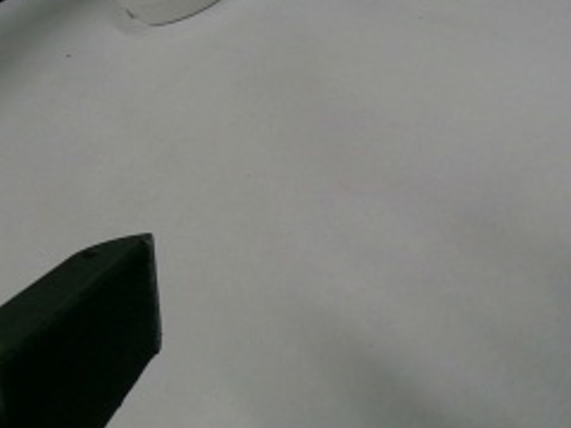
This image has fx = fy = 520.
the surface at column 248, row 284 or the surface at column 324, row 405 in front: The surface at column 324, row 405.
farther one between the surface at column 319, row 215 and the surface at column 255, row 74: The surface at column 255, row 74.
nearest pick (the surface at column 196, row 267, the surface at column 479, row 317): The surface at column 479, row 317.
the surface at column 203, row 165 z distance from camera: 25.6 centimetres.
Distance (the surface at column 196, row 267, the surface at column 319, row 215): 5.5 centimetres.
spatial distance the surface at column 248, row 284 to the surface at column 255, row 74: 13.2 centimetres.
